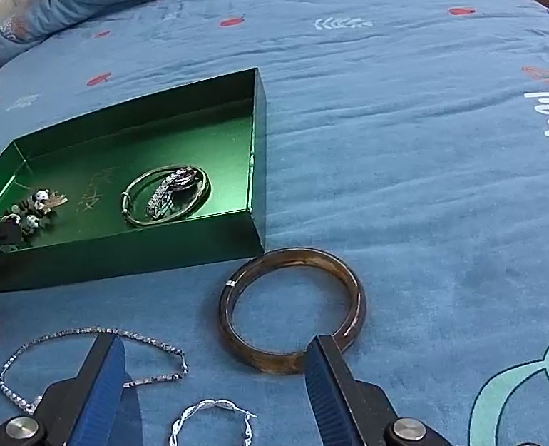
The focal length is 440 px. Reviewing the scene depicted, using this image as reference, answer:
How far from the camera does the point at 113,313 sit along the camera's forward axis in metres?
0.246

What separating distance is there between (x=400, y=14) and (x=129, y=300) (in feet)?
1.789

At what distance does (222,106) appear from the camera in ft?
1.377

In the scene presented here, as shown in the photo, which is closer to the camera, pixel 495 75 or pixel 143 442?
pixel 143 442

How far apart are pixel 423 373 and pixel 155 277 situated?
166 mm

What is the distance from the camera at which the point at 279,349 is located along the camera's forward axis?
207 millimetres

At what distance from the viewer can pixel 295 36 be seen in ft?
1.873

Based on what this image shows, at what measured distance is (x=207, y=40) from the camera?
64.0 centimetres

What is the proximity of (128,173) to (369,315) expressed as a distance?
0.250 meters

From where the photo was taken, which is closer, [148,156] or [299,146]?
[299,146]

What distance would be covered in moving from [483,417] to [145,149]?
34.9 centimetres

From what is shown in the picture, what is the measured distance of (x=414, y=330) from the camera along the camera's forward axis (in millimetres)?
200

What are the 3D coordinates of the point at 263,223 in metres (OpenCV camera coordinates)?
(-0.007, 0.000, 0.267)

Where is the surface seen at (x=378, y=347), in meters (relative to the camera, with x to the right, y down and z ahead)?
(0.050, 0.058, 0.198)

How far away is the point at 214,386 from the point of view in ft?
0.653

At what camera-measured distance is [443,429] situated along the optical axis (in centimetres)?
16.0

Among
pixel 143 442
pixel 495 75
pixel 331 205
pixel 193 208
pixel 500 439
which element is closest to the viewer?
pixel 500 439

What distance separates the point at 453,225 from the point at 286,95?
236 mm

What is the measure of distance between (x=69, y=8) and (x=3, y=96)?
0.564 metres

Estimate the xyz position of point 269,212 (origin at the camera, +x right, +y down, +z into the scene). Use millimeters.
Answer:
(-3, -7, 289)

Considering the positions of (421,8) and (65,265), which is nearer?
(65,265)

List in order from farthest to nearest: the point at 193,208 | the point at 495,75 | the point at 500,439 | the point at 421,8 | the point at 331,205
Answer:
the point at 421,8, the point at 495,75, the point at 193,208, the point at 331,205, the point at 500,439

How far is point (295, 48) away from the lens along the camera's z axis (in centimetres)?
52.9
